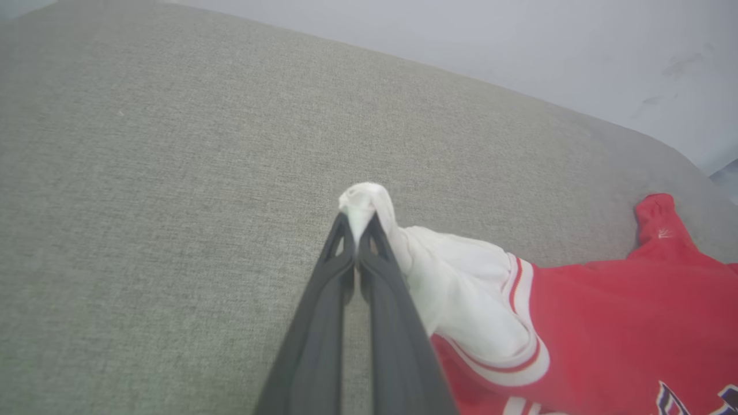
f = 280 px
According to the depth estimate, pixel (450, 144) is 28 cm from the camera.
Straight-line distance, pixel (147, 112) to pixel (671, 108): 105 cm.
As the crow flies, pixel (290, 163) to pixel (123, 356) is 14 cm.
